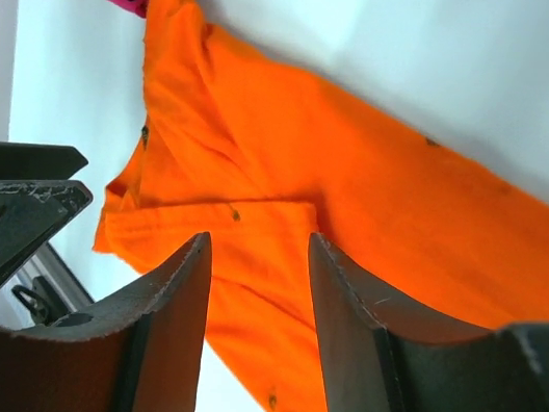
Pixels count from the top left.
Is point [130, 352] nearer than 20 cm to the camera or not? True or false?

true

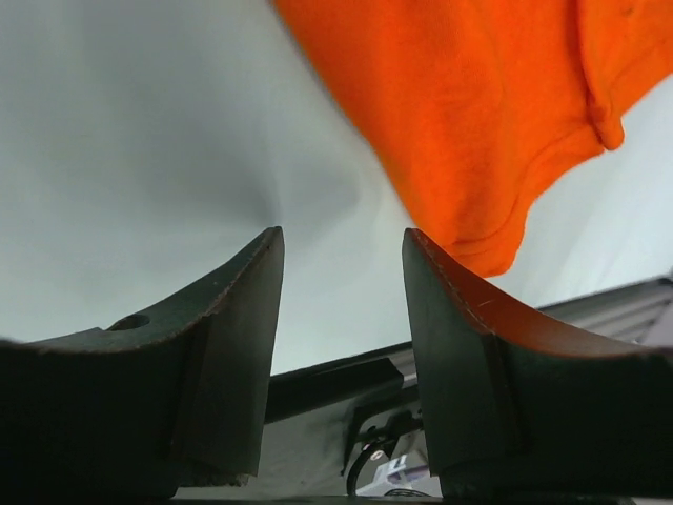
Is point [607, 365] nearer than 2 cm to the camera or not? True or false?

false

